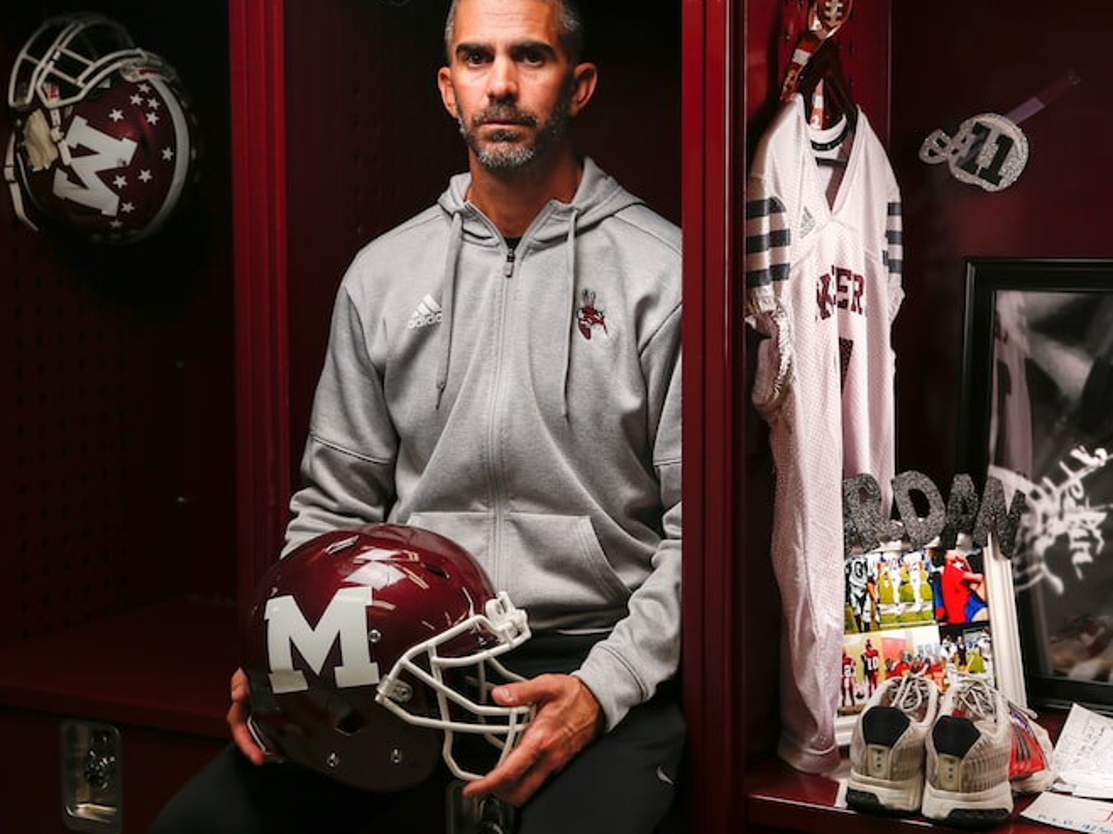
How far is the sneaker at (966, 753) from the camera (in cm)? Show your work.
Opposite edges: (967, 680), (966, 827)
True size across the view ≈ 18.2 cm
Apparent size = √((967 - 966)² + (827 - 680)²) = 147 px
Focal length ≈ 1440 px
Depth = focal length × true size / apparent size = 1440 × 18.2 / 147 = 178.3 cm
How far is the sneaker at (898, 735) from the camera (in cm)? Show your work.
Opposite edges: (909, 673), (884, 814)
True size across the view ≈ 17.9 cm
Apparent size = √((909 - 884)² + (814 - 673)²) = 143 px
Depth = focal length × true size / apparent size = 1440 × 17.9 / 143 = 180.3 cm
